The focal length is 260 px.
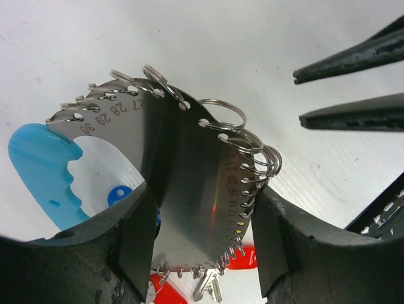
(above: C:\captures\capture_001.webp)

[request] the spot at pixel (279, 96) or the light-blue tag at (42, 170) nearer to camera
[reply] The light-blue tag at (42, 170)
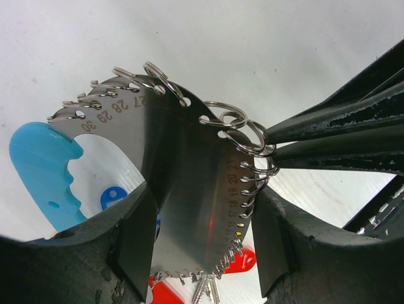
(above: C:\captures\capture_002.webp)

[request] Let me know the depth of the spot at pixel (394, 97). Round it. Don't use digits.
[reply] Seven centimetres
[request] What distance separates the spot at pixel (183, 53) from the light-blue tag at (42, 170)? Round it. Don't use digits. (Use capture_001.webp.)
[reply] Fifteen centimetres
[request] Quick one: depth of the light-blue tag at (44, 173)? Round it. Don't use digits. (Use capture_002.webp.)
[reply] Twelve centimetres
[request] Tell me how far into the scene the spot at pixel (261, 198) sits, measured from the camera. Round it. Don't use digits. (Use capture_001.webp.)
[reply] Eleven centimetres
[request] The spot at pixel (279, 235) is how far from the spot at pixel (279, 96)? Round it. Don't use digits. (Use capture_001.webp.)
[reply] Seventeen centimetres
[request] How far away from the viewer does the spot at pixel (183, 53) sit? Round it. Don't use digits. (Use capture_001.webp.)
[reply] Twenty-two centimetres
